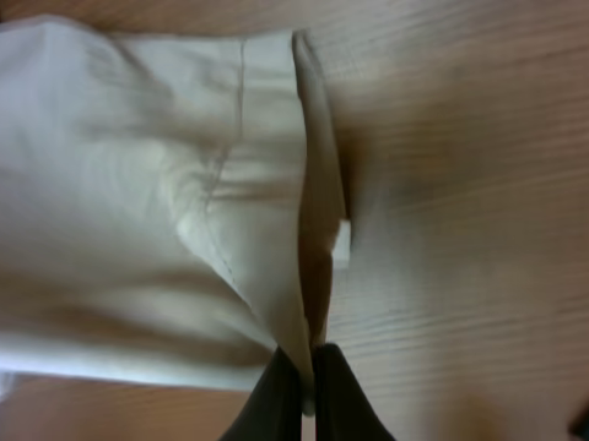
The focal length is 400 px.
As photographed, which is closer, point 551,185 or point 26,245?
point 551,185

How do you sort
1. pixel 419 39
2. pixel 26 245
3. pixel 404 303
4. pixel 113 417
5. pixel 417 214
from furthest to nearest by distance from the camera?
1. pixel 113 417
2. pixel 26 245
3. pixel 404 303
4. pixel 417 214
5. pixel 419 39

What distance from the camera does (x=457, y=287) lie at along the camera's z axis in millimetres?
251

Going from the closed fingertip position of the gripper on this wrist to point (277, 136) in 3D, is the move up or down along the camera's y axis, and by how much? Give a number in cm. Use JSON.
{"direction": "up", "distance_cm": 8.4}

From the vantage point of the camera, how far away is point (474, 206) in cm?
23.1

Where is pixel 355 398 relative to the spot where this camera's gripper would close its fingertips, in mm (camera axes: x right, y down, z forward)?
(7, -5, -30)

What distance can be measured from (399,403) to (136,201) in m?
0.235

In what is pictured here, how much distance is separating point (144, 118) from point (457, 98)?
0.601ft

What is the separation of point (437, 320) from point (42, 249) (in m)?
0.279

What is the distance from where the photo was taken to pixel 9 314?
295mm

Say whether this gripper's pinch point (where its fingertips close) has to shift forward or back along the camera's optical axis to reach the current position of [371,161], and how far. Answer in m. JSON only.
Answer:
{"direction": "forward", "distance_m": 0.139}

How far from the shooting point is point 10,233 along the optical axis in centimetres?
28.8

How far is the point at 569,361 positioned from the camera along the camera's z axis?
0.826ft

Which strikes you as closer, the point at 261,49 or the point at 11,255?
the point at 261,49

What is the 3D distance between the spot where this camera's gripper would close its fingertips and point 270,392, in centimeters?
2.9

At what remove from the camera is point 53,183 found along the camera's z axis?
0.891 feet

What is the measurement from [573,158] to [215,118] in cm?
20.3

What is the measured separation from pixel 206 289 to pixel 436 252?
0.492 ft

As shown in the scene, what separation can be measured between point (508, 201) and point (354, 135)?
0.319ft

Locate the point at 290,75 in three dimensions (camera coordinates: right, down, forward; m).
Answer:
(-0.002, -0.082, 0.224)

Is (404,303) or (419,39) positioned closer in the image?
(419,39)

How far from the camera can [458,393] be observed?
0.278m

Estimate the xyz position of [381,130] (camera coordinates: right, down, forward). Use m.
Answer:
(0.050, -0.052, 0.227)

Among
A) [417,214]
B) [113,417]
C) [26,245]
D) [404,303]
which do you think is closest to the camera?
[417,214]

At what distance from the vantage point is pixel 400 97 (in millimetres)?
218

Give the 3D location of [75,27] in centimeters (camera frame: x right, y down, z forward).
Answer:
(-13.1, -11.5, 23.9)

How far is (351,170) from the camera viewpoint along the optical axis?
0.239 m
